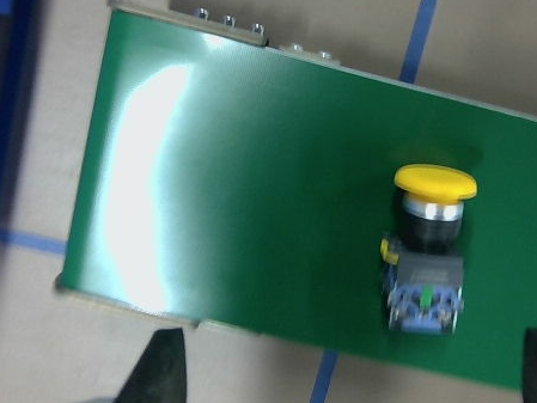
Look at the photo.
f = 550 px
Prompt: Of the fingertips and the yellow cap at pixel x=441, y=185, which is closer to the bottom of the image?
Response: the fingertips

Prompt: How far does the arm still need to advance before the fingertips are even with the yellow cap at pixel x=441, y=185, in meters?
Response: ~0.121 meters

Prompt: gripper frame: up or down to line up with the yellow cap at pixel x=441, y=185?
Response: up

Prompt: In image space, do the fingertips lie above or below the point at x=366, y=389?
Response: above

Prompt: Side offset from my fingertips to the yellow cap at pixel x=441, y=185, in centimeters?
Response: 4.9 centimeters to the right

